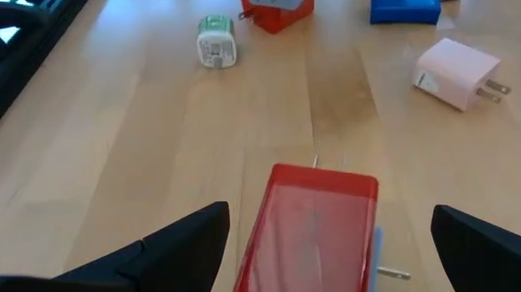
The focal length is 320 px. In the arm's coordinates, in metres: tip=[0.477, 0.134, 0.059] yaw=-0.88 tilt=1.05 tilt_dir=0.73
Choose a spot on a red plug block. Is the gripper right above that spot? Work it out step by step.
Red plug block: pixel (301, 281)
Where the gripper would land: (328, 227)
Offset right in the picture ≈ -0.010 m
Offset up in the picture ≈ -0.020 m
Picture right, in the arm's axes = (cos(yaw), sin(yaw)) = (cos(-0.88), sin(-0.88)) = (0.637, -0.771)
Picture up, in the arm's axes = (-sin(yaw), cos(yaw)) = (0.771, 0.637)
Move = offset right × picture right + offset up × picture up = -0.010 × (0.637, -0.771) + (-0.020) × (0.771, 0.637) = (-0.022, -0.005) m
Target = tip + move = (0.477, 0.134) + (-0.022, -0.005) = (0.455, 0.129) m
Distance to move = √((-0.022)² + (-0.005)²) = 0.023 m
Lined up (within 0.02 m)? 0.023 ≥ 0.02, so no
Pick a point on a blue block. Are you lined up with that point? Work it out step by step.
Blue block: pixel (410, 7)
Where the gripper would land: (328, 227)
Offset right in the picture ≈ 0.087 m
Offset up in the picture ≈ 0.233 m
Picture right, in the arm's axes = (cos(yaw), sin(yaw)) = (cos(-0.88), sin(-0.88)) = (0.637, -0.771)
Picture up, in the arm's axes = (-sin(yaw), cos(yaw)) = (0.771, 0.637)
Move = offset right × picture right + offset up × picture up = 0.087 × (0.637, -0.771) + 0.233 × (0.771, 0.637) = (0.235, 0.081) m
Target = tip + move = (0.477, 0.134) + (0.235, 0.081) = (0.712, 0.215) m
Distance to move = √(0.235² + 0.081²) = 0.249 m
Lined up (within 0.02 m)? 0.249 ≥ 0.02, so no
